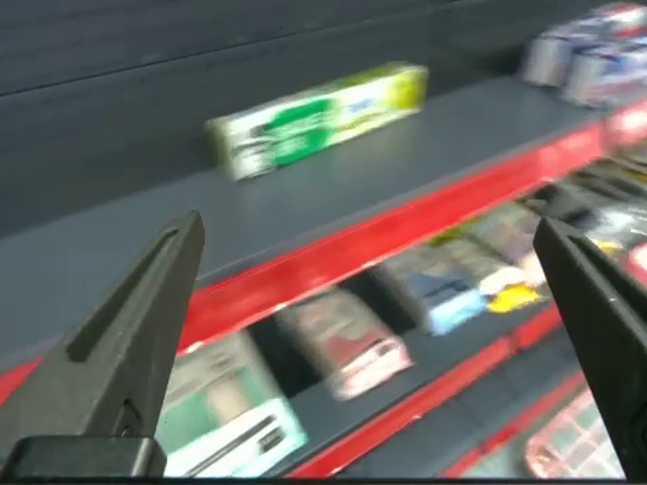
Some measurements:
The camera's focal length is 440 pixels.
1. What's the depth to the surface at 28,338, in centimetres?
about 30.2 cm
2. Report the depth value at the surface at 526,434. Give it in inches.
about 43.5 in
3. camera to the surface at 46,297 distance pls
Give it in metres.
about 0.331 m
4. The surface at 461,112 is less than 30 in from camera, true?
yes
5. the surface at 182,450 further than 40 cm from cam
yes
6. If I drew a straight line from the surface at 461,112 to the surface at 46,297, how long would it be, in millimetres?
about 445 mm
